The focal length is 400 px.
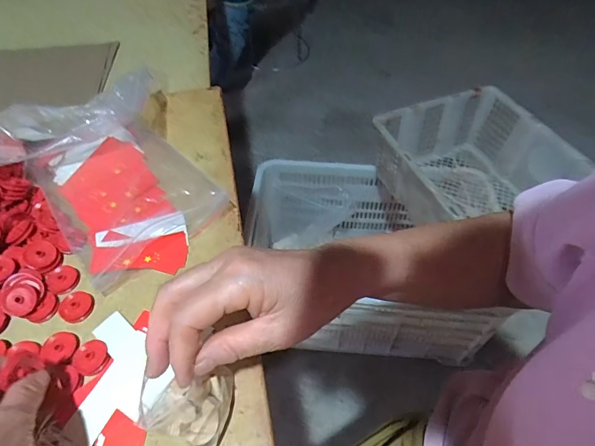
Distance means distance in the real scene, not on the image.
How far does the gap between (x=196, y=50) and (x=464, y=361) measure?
0.996 metres

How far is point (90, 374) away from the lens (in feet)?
1.097

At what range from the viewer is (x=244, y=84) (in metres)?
1.803

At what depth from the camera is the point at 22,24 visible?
2.317 feet

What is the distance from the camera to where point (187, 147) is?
50.1 cm

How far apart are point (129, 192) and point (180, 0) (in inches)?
18.88

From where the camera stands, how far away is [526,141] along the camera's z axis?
1019mm

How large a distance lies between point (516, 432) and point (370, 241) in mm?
161

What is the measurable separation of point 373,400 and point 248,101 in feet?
4.576

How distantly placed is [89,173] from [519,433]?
474 millimetres

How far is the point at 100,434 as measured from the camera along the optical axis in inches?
12.05

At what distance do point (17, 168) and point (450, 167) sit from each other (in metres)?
0.967

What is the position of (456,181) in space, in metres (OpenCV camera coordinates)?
(0.425, -0.111, 1.072)

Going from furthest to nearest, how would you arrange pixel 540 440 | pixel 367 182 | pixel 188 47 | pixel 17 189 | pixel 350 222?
pixel 350 222, pixel 367 182, pixel 188 47, pixel 17 189, pixel 540 440

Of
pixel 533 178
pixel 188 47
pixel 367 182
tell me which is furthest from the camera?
pixel 367 182

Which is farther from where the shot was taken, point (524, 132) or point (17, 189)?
point (524, 132)

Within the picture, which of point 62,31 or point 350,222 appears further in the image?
point 350,222

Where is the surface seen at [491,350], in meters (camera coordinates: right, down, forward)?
(0.516, 0.340, 1.068)

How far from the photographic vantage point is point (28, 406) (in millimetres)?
261

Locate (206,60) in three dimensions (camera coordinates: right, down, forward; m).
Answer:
(-0.147, -0.264, 0.650)

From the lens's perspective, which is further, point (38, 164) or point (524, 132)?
point (524, 132)

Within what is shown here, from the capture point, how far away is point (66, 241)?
0.410 m

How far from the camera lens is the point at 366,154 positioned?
1704 millimetres
